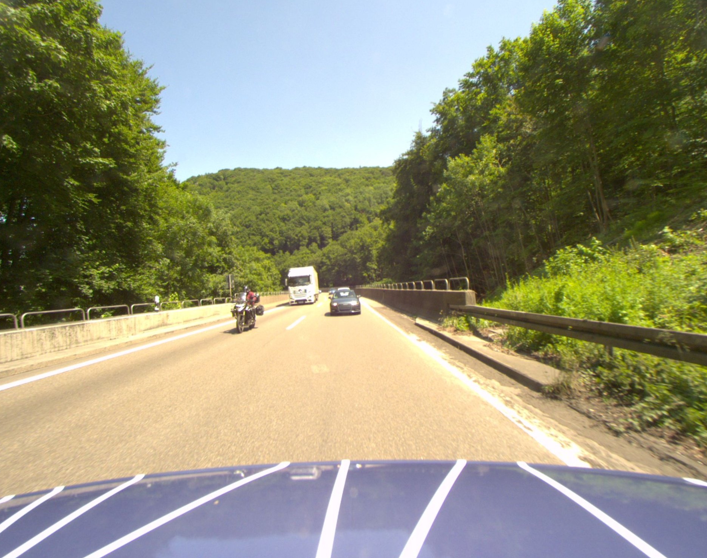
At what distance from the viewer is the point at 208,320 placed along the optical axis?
18.7m

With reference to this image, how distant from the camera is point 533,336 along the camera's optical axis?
20.3ft

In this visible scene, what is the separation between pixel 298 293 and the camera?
35.1 m

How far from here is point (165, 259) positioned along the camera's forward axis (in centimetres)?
2706

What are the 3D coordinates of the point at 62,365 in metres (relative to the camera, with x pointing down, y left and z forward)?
(2.14, 7.20, 8.23)

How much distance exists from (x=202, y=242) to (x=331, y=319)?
1509 centimetres

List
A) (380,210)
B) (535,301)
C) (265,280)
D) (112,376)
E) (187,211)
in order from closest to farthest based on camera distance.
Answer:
(112,376) < (535,301) < (187,211) < (265,280) < (380,210)

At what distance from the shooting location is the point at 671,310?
7.03 meters

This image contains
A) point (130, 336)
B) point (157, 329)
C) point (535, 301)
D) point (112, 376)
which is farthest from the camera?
point (157, 329)

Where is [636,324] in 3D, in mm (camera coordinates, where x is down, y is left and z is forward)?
(851, -5282, 6527)

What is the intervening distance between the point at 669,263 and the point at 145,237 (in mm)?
25961

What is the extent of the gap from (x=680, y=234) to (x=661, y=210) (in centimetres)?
1121

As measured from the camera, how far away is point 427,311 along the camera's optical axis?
14242mm

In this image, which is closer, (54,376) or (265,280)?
(54,376)

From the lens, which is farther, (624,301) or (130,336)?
(130,336)

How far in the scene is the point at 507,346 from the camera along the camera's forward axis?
694 cm

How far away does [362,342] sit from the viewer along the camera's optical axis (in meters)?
9.80

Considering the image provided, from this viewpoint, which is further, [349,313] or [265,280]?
[265,280]

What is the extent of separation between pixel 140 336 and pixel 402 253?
227ft

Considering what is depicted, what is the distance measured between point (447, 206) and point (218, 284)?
3166 cm

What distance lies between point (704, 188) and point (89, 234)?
2962 cm

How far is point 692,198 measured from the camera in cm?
1582

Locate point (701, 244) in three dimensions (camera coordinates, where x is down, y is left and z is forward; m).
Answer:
(-0.96, -9.77, 9.93)
